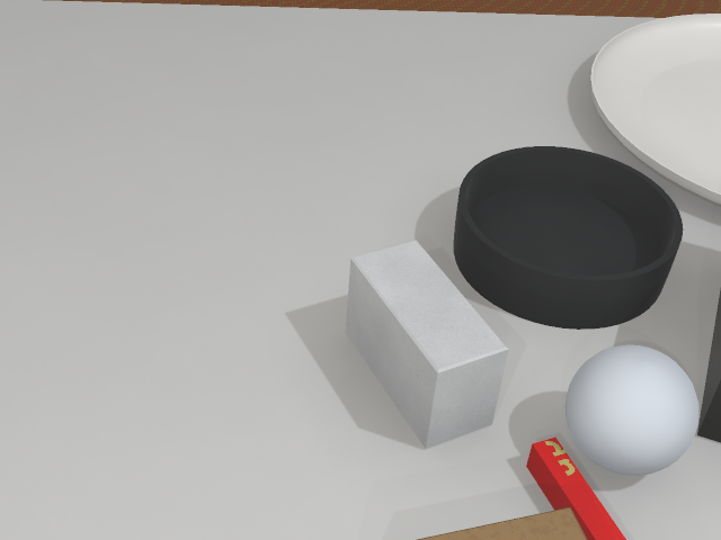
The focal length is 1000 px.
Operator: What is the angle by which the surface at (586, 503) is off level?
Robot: 0 deg
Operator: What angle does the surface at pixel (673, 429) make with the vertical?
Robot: 28 deg
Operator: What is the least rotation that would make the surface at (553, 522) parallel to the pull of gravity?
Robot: 90 deg
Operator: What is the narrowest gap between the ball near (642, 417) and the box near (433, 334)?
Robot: 0.023 meters
